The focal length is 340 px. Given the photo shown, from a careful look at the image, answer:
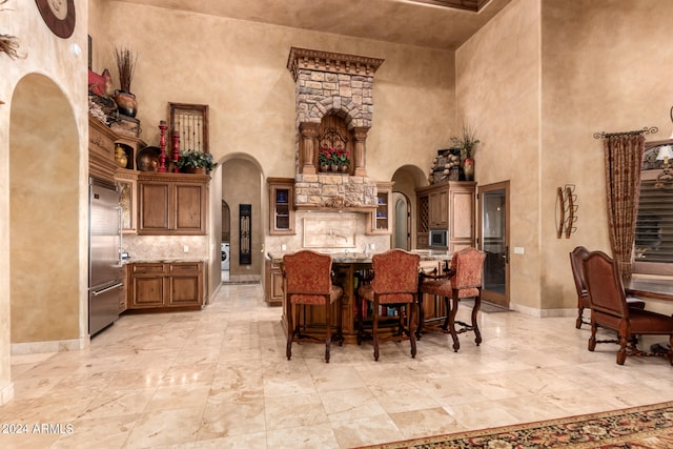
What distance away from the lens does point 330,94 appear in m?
6.65

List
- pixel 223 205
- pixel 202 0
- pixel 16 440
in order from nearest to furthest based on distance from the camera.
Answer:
pixel 16 440
pixel 202 0
pixel 223 205

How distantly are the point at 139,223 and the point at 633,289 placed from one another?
707 cm

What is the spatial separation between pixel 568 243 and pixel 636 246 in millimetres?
930

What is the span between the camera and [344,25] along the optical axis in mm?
7117

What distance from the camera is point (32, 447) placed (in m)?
2.20

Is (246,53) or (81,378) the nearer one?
(81,378)

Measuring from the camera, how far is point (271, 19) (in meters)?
6.88

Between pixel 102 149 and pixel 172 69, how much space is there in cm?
275

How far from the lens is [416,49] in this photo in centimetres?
789

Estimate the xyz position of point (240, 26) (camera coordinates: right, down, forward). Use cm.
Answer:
(-194, -399, 689)

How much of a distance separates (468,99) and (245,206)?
6673 mm

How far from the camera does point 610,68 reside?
5.53 m

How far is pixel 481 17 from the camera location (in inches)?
266

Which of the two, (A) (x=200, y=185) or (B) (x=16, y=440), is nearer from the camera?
(B) (x=16, y=440)

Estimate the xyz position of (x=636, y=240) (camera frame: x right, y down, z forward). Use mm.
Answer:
(4728, 248, 5379)

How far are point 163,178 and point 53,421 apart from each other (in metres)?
4.31

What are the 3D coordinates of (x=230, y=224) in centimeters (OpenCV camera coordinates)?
(-316, 0, 1021)

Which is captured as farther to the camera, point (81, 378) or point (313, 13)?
point (313, 13)

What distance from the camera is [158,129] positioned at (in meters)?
6.52

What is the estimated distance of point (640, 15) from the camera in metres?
5.29

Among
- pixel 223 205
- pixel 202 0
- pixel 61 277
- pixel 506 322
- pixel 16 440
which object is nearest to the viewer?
pixel 16 440

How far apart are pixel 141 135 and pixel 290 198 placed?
3015mm
